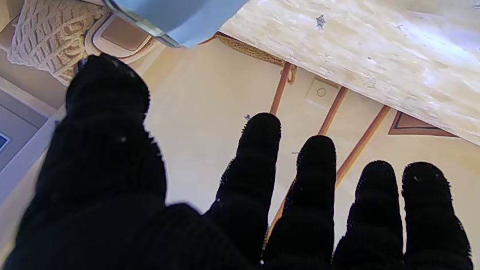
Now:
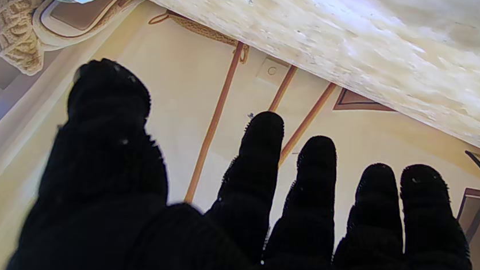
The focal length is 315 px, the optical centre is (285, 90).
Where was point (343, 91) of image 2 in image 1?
[398, 114]
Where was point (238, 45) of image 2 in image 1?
[286, 65]
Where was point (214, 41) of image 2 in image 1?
[261, 61]
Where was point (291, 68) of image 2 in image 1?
[341, 89]
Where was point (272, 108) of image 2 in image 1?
[323, 130]
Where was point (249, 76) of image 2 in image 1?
[297, 97]
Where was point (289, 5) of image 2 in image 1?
[370, 34]
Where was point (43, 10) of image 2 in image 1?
[95, 32]
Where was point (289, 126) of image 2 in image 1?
[340, 150]
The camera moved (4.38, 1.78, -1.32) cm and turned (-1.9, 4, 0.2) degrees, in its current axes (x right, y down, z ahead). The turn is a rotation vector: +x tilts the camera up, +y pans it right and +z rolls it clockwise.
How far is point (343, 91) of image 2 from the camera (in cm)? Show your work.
Match in image 1: (398, 114)
Lens distortion: small
Without the rotation = (398, 114) rotated by (1.9, -4, -0.2) degrees = (374, 103)
Shift in x = 374 − 343 = 31 px
Pixels from centre = 374 − 285 = 89 px
Depth = (focal length × move right − pixels from centre × move ahead) ÷ shift = (315 × 4.38 − 89 × (-1.32)) ÷ 31 = (1379.7 − (-117.48)) ÷ 31 = 1497.18 ÷ 31 = 48.3 cm
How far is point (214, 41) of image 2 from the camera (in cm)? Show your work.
Match in image 1: (261, 61)
Lens distortion: small
Without the rotation = (261, 61) rotated by (1.9, -4, -0.2) degrees = (238, 50)
Shift in x = 238 − 214 = 24 px
Pixels from centre = 238 − 285 = -47 px
Depth = (focal length × move right − pixels from centre × move ahead) ÷ shift = (315 × 4.38 − (-47) × (-1.32)) ÷ 24 = (1379.7 − 62.04) ÷ 24 = 1317.66 ÷ 24 = 54.9 cm
